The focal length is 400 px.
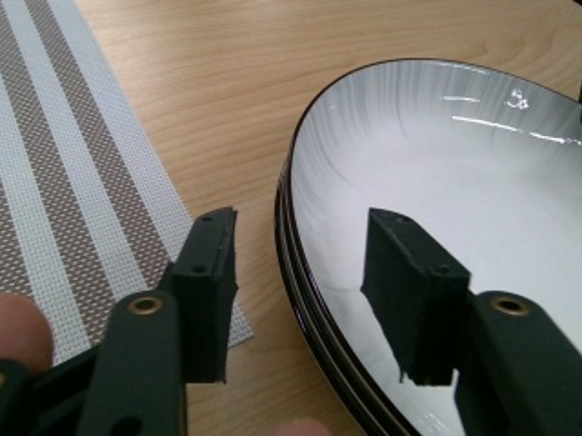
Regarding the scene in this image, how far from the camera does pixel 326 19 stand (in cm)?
28.7

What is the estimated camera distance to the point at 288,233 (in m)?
0.109

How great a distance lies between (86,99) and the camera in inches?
6.97

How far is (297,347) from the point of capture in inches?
5.35

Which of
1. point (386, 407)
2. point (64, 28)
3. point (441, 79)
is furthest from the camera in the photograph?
point (64, 28)

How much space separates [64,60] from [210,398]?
0.574 feet

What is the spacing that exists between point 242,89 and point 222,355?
16.4 cm

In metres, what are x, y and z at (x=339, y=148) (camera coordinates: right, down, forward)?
(0.019, -0.028, 0.160)

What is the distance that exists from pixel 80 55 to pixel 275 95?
0.337 ft

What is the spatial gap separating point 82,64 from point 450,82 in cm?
17.6

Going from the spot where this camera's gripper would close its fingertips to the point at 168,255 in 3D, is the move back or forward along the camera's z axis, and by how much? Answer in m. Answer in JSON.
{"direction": "forward", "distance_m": 0.029}

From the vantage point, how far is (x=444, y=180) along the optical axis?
0.191 meters

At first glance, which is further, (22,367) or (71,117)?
(71,117)

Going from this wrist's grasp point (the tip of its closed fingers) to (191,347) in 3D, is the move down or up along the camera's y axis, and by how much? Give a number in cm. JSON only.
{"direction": "down", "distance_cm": 1.9}

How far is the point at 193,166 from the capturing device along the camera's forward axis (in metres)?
0.171

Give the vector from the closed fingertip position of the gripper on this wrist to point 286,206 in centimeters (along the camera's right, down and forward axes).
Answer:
(-0.5, -1.0, 0.1)

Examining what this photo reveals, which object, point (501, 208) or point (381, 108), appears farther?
point (501, 208)

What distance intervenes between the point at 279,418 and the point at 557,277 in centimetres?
14.3

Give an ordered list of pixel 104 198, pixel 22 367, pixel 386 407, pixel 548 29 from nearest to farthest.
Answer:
1. pixel 22 367
2. pixel 386 407
3. pixel 104 198
4. pixel 548 29

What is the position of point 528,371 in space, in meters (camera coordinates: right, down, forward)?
(0.031, 0.020, 0.053)

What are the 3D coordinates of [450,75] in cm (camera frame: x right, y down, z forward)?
(7.0, -6.3, 17.8)

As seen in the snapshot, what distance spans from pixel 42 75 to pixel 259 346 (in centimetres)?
16.2

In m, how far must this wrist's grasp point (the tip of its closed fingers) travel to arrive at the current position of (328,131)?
0.056

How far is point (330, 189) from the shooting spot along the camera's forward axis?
0.160 metres

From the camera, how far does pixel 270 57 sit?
237 mm

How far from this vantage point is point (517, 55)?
1.093ft

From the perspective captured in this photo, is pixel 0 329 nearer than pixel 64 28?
Yes
